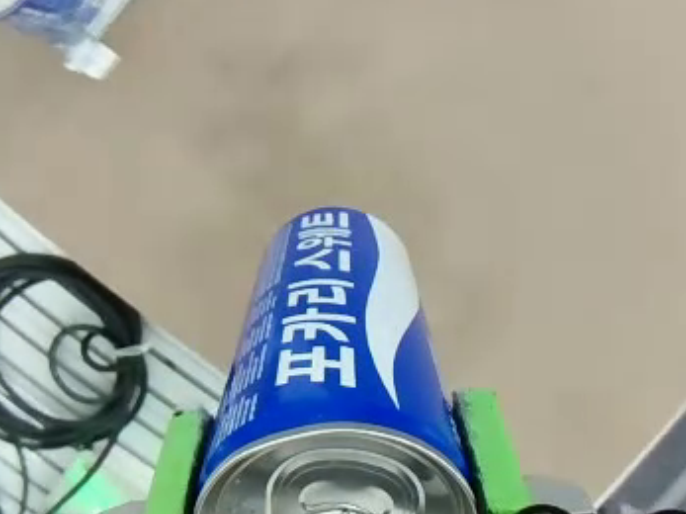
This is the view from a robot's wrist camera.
Tell me how far into the scene the spot at pixel (596, 303) sits, measured from the camera. (Unit: cm) Leave out the unit.
=> 45.6
Tell me how far into the scene the can at (331, 370) sits, measured from the camera. (Unit: cm) Leave out the unit.
=> 12.3
Tell me how far into the scene the spot at pixel (214, 297) sits, measured from the camera. (Unit: cm) Leave out the unit.
=> 43.1
Tell me how far into the scene the spot at pixel (530, 206) sits, measured from the camera. (Unit: cm) Leave out the unit.
=> 43.7
